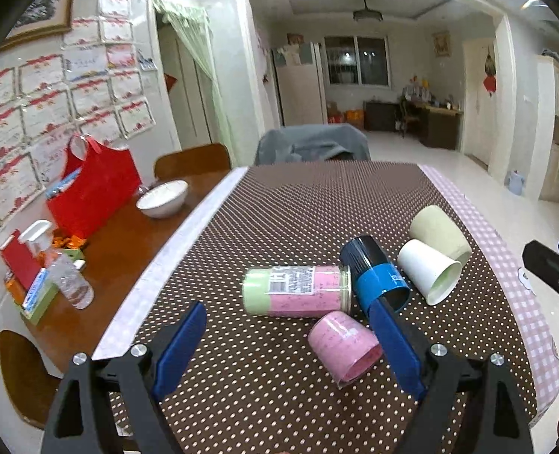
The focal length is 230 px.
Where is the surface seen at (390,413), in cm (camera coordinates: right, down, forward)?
(11.8, 19.7, 16.4)

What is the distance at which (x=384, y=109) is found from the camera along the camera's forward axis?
382.7 centimetres

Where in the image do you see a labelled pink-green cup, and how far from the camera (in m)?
(296, 291), 0.261 m

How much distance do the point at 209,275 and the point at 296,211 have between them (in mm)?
242

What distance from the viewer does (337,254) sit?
389 mm

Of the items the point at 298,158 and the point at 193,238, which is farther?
the point at 298,158

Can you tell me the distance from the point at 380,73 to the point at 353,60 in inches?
24.48

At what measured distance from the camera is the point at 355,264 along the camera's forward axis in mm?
292

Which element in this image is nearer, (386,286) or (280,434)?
(280,434)

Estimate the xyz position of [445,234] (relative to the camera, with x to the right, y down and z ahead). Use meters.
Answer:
(0.256, 0.008, 0.292)

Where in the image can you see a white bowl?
(161, 198)

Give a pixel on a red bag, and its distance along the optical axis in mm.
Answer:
(93, 192), 631 mm

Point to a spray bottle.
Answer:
[65,271]

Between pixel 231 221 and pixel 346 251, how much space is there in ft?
0.98

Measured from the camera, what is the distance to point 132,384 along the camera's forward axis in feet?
0.17

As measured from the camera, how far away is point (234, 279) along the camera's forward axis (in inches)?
14.73

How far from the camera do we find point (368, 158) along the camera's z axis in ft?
3.08

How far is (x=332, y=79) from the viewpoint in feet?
13.27

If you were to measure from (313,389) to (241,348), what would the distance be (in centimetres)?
10.7

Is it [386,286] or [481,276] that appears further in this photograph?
[481,276]

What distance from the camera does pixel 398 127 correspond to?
391.2 centimetres

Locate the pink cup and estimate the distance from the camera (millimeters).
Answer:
(343, 348), 198 millimeters
